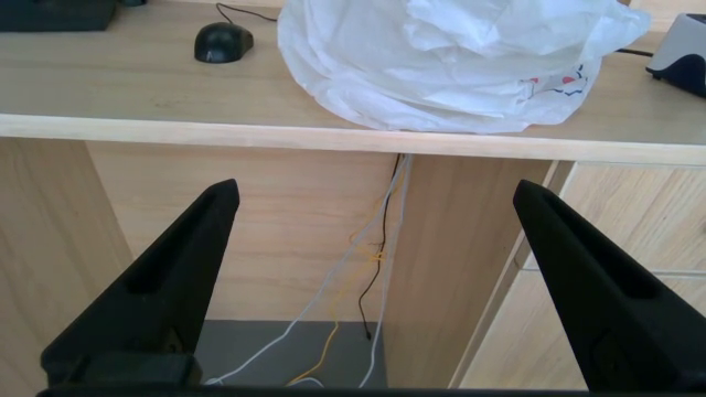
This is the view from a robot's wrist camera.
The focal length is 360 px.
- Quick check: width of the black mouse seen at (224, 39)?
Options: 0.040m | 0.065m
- 0.065m
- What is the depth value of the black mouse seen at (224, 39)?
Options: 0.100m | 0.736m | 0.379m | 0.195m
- 0.379m
